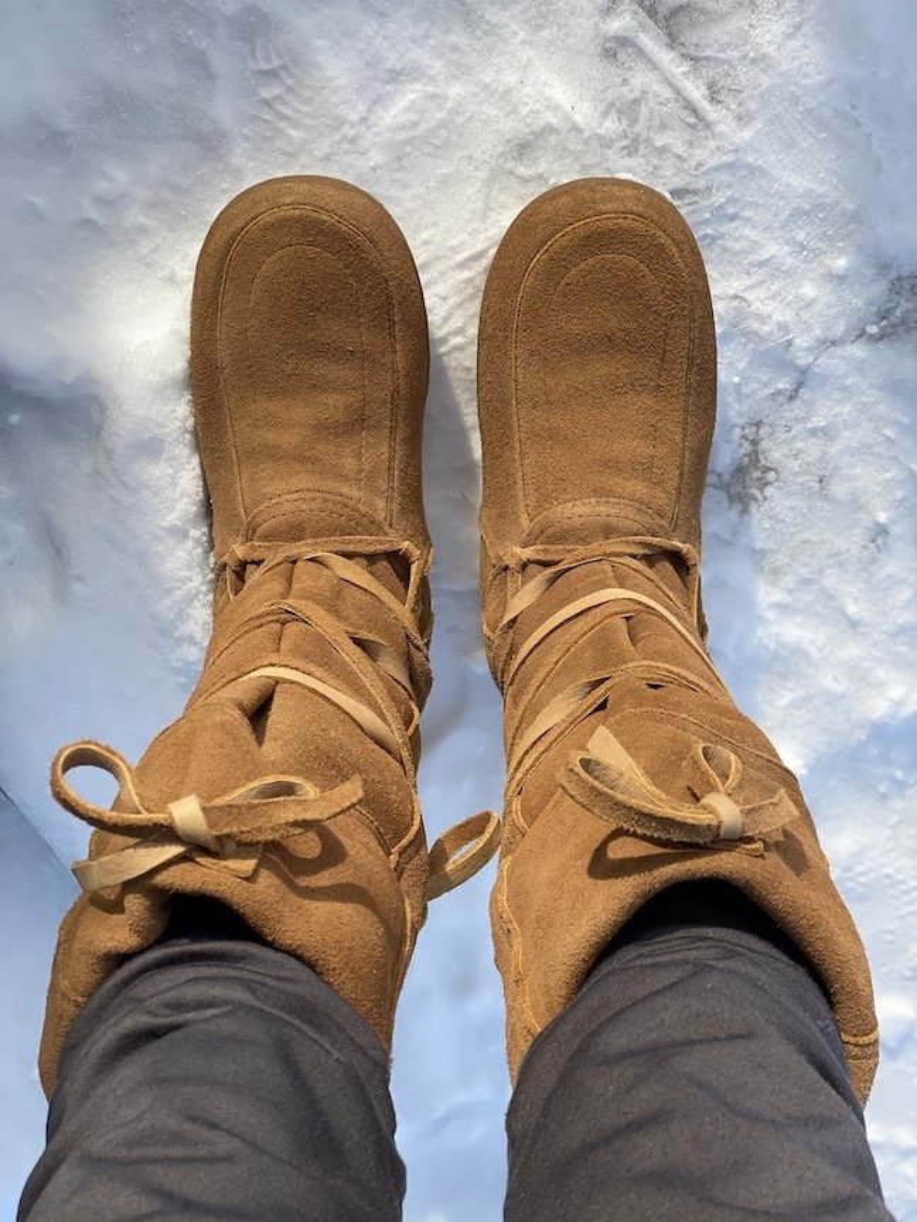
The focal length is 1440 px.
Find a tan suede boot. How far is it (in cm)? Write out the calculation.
Position in the image: (620, 618)
Opposite edges: (563, 187), (861, 1092)
Apparent size = √((861 − 563)² + (1092 − 187)²) = 953 px
True size ≈ 36.0 cm
Depth = focal length × true size / apparent size = 1440 × 36.0 / 953 = 54.4 cm
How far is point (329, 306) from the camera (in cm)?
58.8
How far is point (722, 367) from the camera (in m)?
0.606
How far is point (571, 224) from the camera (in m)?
0.572
